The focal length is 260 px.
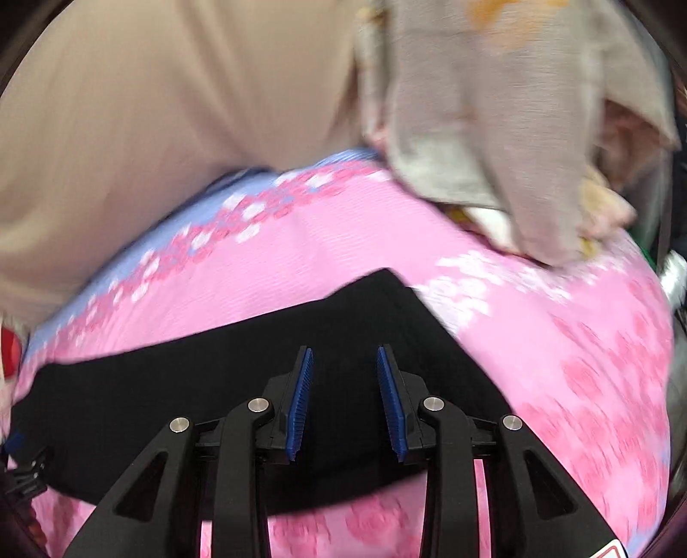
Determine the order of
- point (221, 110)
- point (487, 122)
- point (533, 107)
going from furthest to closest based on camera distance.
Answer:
point (221, 110), point (487, 122), point (533, 107)

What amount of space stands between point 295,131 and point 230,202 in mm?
169

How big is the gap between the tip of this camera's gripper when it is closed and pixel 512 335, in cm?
12.4

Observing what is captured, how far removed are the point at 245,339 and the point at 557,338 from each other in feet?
0.778

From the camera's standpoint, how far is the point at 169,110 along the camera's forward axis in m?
0.269

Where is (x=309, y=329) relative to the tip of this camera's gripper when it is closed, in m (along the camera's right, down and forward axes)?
(-0.028, -0.008, 0.054)

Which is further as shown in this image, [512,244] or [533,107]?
[512,244]

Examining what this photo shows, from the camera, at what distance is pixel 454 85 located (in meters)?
0.197

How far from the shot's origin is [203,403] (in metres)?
0.154

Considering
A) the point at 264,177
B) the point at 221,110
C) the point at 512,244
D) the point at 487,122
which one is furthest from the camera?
the point at 264,177

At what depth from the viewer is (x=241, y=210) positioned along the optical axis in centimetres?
39.1

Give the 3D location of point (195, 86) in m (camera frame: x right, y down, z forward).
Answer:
(-0.233, -0.310, 0.264)

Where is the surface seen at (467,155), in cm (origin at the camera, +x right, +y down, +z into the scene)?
(13.5, -15.0, 24.8)

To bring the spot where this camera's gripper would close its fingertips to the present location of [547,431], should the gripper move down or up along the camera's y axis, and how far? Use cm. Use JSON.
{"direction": "down", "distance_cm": 4.8}

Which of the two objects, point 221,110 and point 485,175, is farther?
point 221,110

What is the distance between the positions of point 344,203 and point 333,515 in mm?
330

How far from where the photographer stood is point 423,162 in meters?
0.292

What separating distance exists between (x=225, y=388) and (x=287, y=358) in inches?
2.02

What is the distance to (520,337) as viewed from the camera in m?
0.160

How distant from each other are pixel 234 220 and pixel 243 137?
0.492ft

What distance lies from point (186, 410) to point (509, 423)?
19.6 cm

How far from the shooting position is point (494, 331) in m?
0.169

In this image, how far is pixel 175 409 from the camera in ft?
0.500

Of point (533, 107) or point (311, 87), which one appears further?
point (311, 87)

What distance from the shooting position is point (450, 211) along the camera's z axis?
28.6 cm

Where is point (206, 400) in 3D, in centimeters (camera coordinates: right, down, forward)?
(-10.0, 7.9, 15.5)

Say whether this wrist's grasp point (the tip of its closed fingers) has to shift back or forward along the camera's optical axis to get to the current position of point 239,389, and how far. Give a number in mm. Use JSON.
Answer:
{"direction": "forward", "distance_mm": 29}
